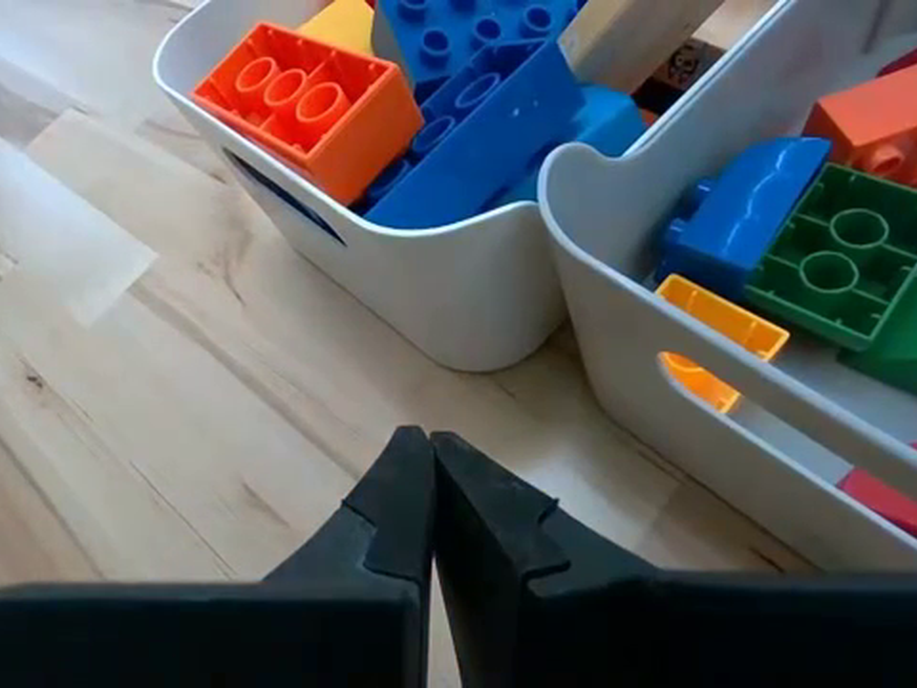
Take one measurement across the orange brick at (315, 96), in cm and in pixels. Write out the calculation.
Real size ~ 3.2 cm
Endpoints: (276, 153), (347, 51)
Size in pixels = sqrt((347 - 276)**2 + (153 - 51)**2) = 124 px
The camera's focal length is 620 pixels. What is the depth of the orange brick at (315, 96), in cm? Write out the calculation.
Distance from the camera = focal length * real size / size in pixels = 620 * 3.2 / 124 = 16.0 cm
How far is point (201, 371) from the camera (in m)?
0.233
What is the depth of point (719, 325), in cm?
16.1
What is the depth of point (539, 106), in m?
0.153
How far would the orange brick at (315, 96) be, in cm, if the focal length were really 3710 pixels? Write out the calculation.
Distance from the camera = focal length * real size / size in pixels = 3710 * 3.2 / 124 = 95.7 cm
